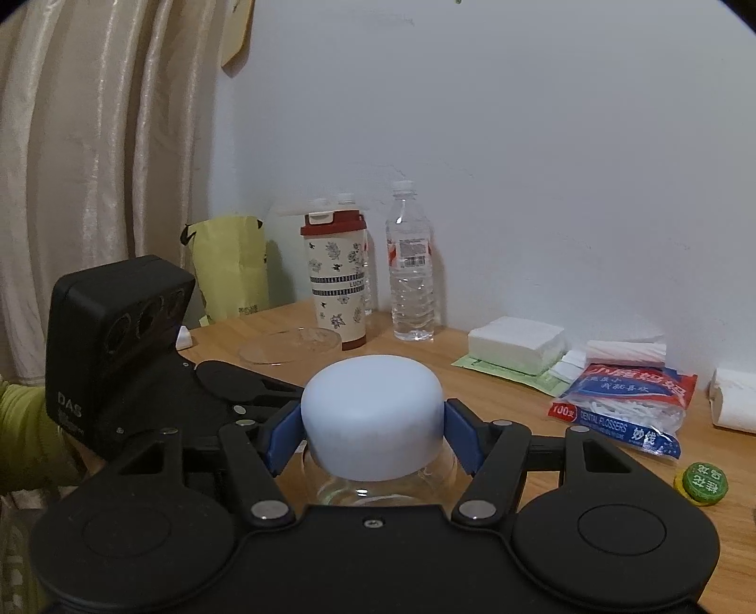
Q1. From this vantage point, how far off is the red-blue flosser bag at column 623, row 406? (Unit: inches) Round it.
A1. 9 inches or so.

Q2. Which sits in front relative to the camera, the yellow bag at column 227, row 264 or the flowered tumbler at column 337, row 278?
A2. It looks like the flowered tumbler is nearer.

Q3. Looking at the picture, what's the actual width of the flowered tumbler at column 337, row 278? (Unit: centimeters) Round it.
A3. Just about 7 centimeters.

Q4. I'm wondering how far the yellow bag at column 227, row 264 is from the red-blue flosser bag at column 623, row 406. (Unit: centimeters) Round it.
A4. My estimate is 77 centimeters.

